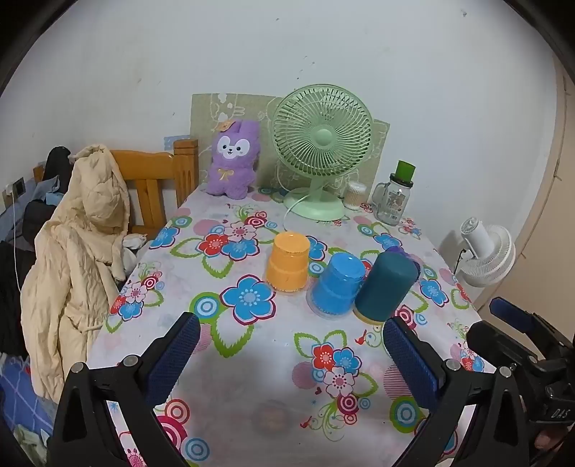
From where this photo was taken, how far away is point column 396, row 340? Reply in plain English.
94 mm, roughly.
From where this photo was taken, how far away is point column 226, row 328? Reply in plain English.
283 mm, roughly.
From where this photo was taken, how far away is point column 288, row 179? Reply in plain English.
674 mm, roughly.
